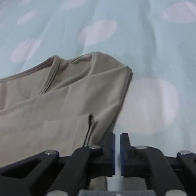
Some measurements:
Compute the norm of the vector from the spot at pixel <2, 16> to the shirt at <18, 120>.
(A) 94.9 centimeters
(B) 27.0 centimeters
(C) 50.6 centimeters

(C) 50.6 centimeters

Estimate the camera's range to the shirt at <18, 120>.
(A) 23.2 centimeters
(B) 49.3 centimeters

(A) 23.2 centimeters

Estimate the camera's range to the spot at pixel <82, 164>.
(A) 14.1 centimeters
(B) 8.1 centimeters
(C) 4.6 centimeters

(B) 8.1 centimeters

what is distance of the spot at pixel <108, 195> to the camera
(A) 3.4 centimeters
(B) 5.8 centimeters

(B) 5.8 centimeters

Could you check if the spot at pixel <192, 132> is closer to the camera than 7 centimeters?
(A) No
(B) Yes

(A) No

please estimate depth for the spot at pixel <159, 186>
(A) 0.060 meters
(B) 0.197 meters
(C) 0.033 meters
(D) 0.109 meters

(A) 0.060 meters

